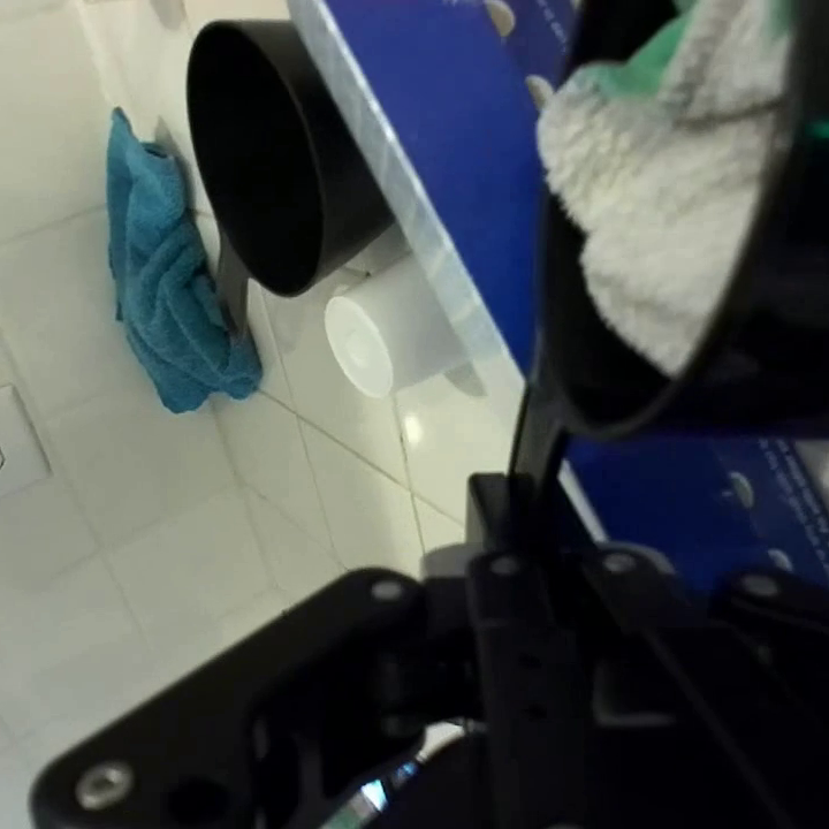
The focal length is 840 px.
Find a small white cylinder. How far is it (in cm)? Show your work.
Position in the image: (390, 335)
Edges: (361, 282), (414, 383)
Apparent size = √((414 − 361)² + (383 − 282)²) = 114 px
Real size ≈ 3.8 cm
Distance from the camera = focal length × real size ÷ apparent size = 840 × 3.8 ÷ 114 = 28.0 cm
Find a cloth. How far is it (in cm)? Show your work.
Position in the image: (196, 360)
Edges: (108, 148), (212, 393)
Apparent size = √((212 − 108)² + (393 − 148)²) = 266 px
Real size ≈ 16.0 cm
Distance from the camera = focal length × real size ÷ apparent size = 840 × 16.0 ÷ 266 = 50.5 cm
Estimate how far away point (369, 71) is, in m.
0.177
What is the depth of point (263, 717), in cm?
9.4
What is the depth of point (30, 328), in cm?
54.6
